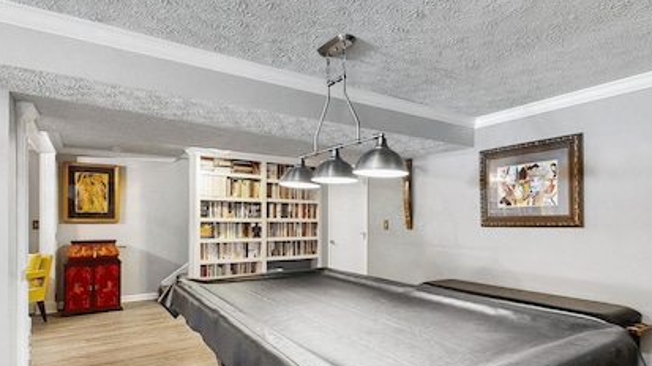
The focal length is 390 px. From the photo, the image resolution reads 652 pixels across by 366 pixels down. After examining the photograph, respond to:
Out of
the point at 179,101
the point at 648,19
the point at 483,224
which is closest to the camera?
the point at 648,19

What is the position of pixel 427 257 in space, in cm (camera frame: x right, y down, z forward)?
(115, 86, 424)

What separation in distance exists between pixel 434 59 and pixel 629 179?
1.67 meters

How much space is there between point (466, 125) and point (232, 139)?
2404mm

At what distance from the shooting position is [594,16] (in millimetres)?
1918

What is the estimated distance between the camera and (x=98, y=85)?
226 cm

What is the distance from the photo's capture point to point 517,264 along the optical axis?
3.31 metres

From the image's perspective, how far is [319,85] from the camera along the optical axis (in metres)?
2.90

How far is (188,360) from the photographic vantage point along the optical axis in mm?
3361

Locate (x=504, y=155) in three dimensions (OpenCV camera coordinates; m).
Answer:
(1.65, -0.24, 3.49)

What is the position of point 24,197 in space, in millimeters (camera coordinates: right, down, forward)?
(-2090, 123, 2832)

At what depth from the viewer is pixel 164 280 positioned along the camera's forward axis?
5.99 meters

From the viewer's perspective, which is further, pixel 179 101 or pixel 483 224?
pixel 483 224

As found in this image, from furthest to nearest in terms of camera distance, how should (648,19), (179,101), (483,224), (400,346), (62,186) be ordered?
(62,186) → (483,224) → (179,101) → (648,19) → (400,346)

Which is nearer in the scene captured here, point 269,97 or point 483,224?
point 269,97

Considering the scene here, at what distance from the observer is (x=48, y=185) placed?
5.02m

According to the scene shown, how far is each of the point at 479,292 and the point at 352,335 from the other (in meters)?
1.78

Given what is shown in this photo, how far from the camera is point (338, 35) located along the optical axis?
2.17 meters

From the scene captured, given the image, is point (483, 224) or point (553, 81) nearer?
point (553, 81)

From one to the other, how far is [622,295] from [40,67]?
3.84 metres

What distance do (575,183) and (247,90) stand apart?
101 inches

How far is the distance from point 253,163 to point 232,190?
0.52 metres

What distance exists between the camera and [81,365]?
3267 mm
